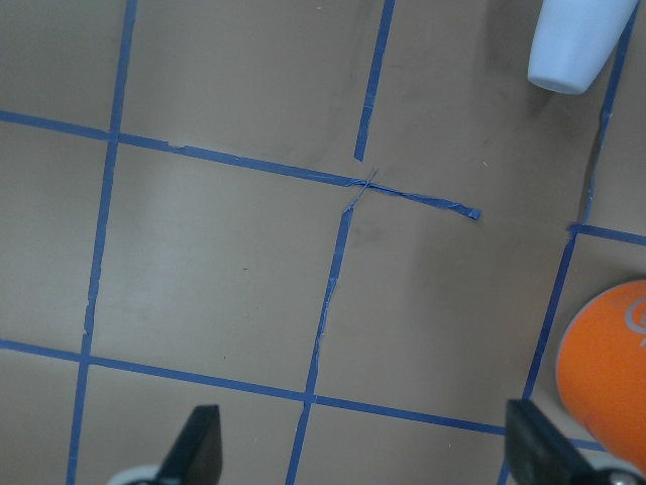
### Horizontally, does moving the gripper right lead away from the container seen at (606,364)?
No

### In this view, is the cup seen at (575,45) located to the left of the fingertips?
No

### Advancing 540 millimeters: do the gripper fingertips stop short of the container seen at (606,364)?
No

